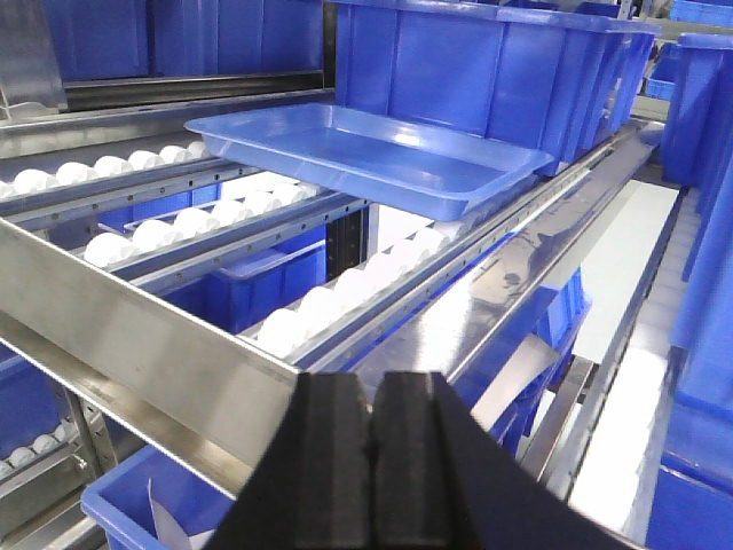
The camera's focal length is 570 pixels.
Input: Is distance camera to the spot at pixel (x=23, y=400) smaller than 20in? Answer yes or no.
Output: no
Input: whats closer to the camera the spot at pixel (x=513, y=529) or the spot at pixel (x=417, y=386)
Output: the spot at pixel (x=513, y=529)
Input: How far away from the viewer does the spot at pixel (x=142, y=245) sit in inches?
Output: 15.6in
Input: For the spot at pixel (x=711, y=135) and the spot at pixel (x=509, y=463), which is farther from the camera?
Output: the spot at pixel (x=711, y=135)
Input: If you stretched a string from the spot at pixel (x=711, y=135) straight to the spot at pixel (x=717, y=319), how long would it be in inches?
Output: 18.9in
